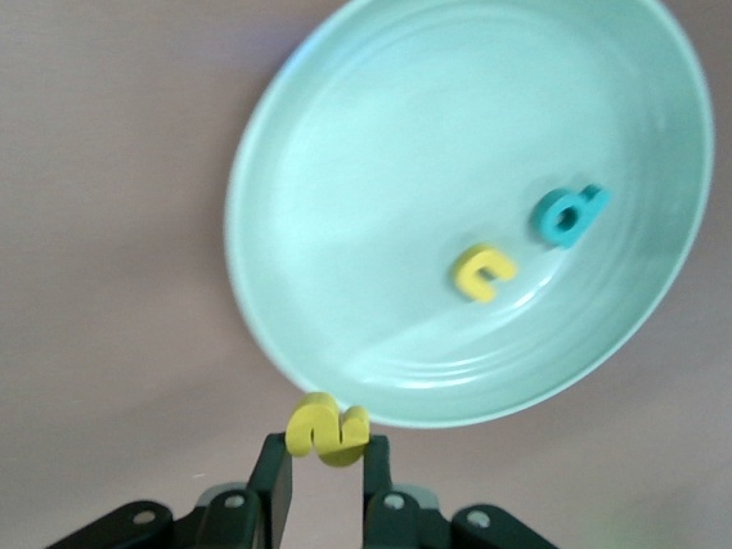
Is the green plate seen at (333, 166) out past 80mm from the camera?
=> yes
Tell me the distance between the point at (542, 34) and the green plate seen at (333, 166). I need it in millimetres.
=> 93mm
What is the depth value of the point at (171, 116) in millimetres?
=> 183mm
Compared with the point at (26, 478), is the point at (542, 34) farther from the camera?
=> no
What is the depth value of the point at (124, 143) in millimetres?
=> 184mm
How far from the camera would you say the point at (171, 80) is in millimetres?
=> 178mm
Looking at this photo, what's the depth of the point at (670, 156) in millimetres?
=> 208mm
